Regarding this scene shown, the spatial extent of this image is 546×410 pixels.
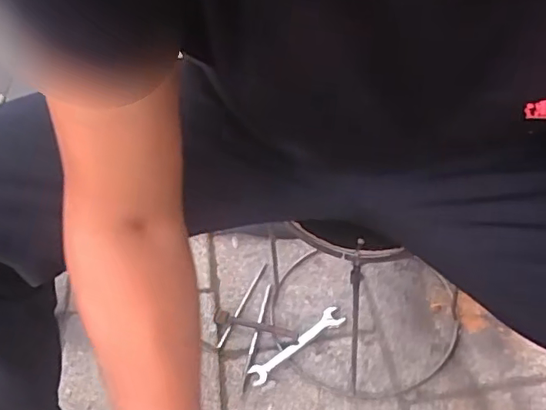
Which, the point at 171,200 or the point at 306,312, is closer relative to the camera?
the point at 171,200

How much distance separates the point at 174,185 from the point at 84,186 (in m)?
0.07

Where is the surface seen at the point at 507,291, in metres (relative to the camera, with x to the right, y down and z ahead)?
(0.198, 0.073, 0.475)

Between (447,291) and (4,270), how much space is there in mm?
664

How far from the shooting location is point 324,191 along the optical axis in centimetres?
51.6

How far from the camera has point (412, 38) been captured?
0.861 feet

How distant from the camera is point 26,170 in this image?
481mm

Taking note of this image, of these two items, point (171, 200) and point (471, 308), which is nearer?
point (171, 200)

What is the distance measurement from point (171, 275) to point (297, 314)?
1.645 ft

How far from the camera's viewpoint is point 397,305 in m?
0.89

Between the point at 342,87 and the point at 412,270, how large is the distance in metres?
0.67

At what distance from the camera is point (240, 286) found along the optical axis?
3.054ft

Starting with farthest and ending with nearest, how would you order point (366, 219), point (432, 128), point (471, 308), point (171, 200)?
point (471, 308) → point (366, 219) → point (171, 200) → point (432, 128)

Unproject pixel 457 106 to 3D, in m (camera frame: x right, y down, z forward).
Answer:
(0.096, -0.051, 0.293)

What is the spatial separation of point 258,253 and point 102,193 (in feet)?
2.02

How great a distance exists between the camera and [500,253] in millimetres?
483

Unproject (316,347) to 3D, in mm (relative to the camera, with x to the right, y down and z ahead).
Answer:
(66, 215, 851)

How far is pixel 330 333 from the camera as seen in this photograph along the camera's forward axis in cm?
86.4

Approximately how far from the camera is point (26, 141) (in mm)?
480

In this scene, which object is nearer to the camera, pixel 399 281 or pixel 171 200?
pixel 171 200

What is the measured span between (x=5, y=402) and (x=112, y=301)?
0.20 meters

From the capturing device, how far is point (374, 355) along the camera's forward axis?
82.8cm

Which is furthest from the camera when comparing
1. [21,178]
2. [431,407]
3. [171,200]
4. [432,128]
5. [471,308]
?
[471,308]
